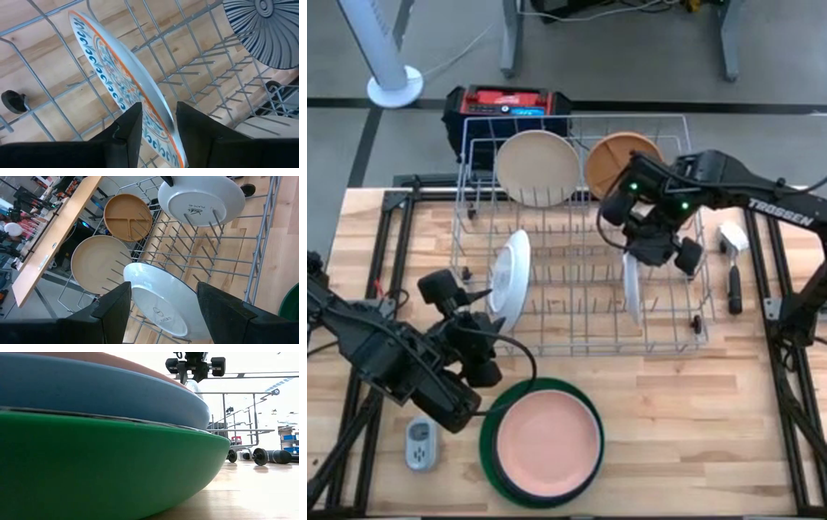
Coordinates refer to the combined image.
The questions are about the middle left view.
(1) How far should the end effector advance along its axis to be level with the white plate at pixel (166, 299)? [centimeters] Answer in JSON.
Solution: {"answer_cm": 10.8}
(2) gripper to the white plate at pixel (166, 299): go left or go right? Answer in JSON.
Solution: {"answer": "right"}
